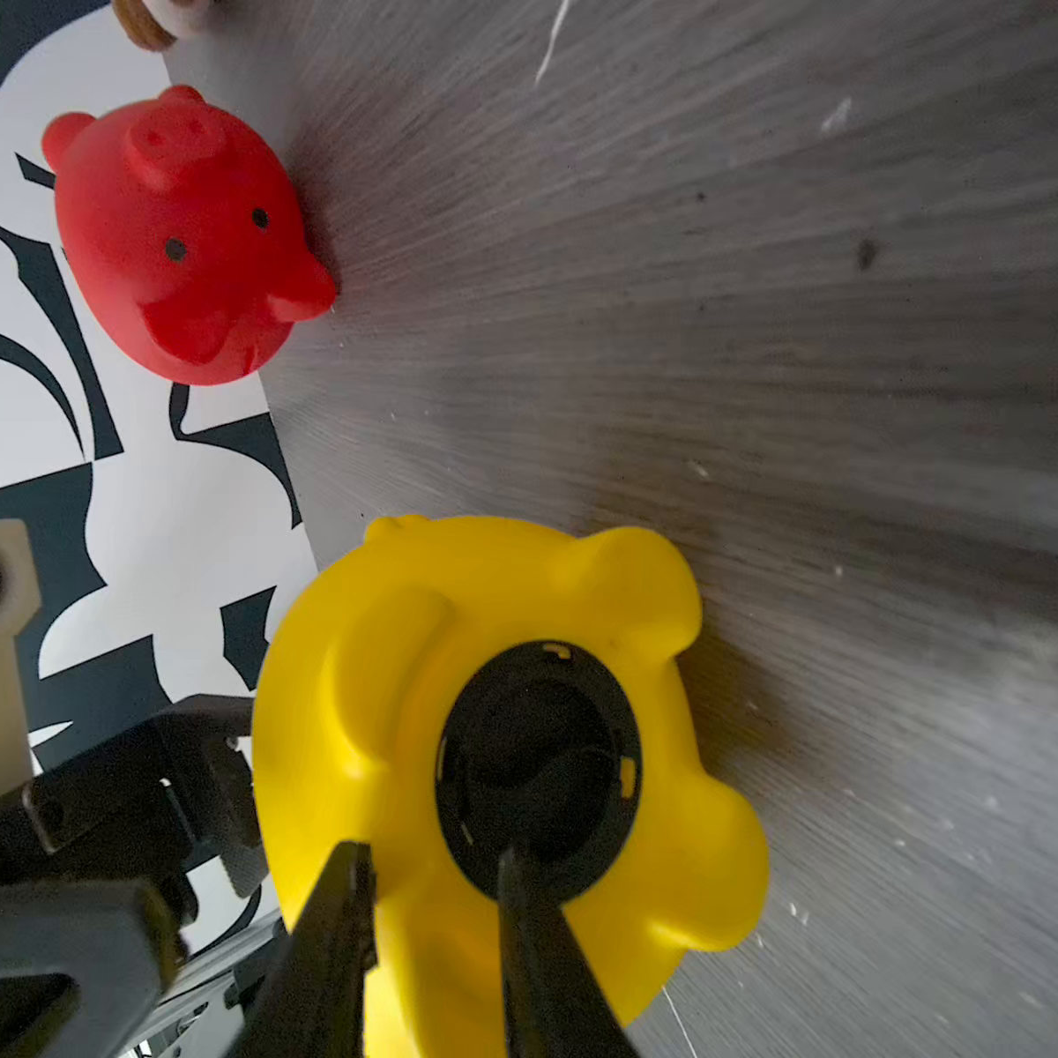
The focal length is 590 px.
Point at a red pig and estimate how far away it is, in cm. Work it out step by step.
Position in the image: (197, 273)
Endpoints: (76, 277), (292, 187)
Apparent size = √((292 − 76)² + (277 − 187)²) = 234 px
Real size ≈ 9.6 cm
Depth = focal length × real size / apparent size = 590 × 9.6 / 234 = 24.2 cm
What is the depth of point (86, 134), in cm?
23.4
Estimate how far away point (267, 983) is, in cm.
6.7
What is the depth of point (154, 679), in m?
0.59
